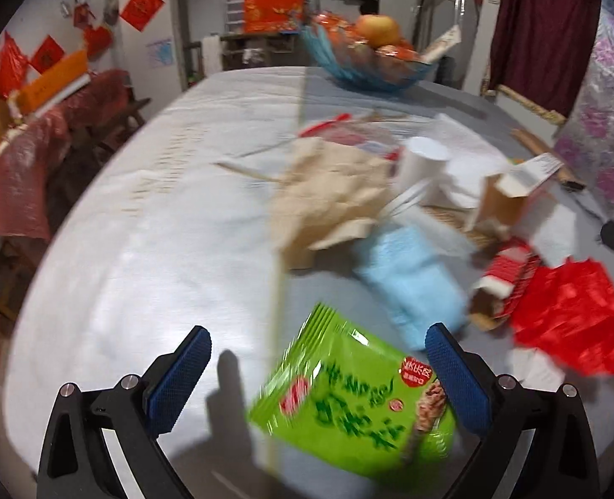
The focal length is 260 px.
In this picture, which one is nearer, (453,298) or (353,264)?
(453,298)

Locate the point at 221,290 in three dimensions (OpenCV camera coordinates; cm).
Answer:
(-5.1, 2.4, 14.6)

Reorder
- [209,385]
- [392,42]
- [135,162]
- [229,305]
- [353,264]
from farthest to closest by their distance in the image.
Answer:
[392,42] > [135,162] > [353,264] > [229,305] > [209,385]

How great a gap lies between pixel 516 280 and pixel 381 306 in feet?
0.290

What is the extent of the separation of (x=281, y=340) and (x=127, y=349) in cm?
9.4

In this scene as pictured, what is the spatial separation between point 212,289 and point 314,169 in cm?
11.1

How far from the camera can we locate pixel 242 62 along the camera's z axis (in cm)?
152.5

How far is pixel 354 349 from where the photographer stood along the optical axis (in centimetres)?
12.5

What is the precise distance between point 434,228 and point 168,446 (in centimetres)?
22.2

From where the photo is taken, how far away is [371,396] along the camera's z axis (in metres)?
0.109

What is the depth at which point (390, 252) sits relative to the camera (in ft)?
0.448

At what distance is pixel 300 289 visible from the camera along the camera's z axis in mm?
148

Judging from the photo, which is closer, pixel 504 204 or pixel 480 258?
pixel 504 204

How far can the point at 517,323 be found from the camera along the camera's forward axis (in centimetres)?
12.3

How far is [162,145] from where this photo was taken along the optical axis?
0.265 m

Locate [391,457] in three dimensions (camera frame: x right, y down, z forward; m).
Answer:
(0.038, 0.097, 0.088)

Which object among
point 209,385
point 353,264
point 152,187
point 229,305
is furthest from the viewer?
point 152,187

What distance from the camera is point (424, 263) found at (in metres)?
0.128

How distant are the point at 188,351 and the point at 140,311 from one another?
0.075 meters

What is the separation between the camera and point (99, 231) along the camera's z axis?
0.176 m

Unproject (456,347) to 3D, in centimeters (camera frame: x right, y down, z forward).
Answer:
(5.7, 3.7, 8.2)

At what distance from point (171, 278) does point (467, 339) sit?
0.187 metres

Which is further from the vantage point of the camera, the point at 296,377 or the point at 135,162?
the point at 135,162
